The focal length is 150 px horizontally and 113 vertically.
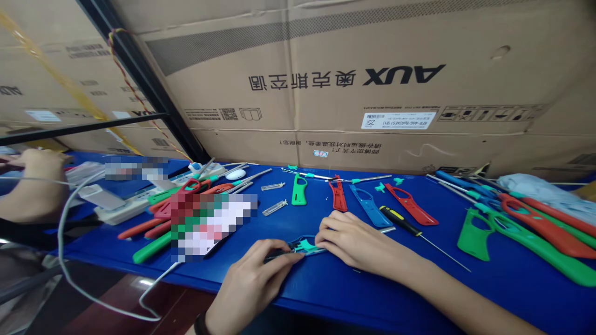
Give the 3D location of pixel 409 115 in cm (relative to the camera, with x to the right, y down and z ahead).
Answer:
(23.8, -15.4, 33.6)

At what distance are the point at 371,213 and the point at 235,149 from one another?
48.5cm

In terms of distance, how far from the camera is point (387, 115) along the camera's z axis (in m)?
0.342

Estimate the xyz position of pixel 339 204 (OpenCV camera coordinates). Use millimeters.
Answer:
(85, 114, 346)

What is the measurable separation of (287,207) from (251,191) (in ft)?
0.399

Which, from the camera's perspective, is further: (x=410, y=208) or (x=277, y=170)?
(x=277, y=170)

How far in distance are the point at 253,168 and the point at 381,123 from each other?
42.6cm

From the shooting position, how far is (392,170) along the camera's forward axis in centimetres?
47.7

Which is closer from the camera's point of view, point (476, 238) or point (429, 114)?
point (476, 238)

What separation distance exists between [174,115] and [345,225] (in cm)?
59.1

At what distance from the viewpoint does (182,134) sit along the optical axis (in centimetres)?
48.5

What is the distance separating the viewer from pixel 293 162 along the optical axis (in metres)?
0.510

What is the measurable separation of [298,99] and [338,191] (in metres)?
0.315

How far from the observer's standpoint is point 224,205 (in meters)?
0.320

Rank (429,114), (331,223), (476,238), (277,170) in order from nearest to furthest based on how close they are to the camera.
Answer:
(331,223) < (476,238) < (429,114) < (277,170)

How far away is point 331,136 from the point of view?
41.0cm

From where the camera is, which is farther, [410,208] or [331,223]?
[410,208]

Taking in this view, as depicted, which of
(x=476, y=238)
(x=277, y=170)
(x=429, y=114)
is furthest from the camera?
(x=277, y=170)

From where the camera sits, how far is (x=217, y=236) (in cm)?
30.2

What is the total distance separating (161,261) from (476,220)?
0.610 meters

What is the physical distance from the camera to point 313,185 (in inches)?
16.47

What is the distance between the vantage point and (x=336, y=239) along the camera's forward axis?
201 mm

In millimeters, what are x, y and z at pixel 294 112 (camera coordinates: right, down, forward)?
(-22, -186, 385)
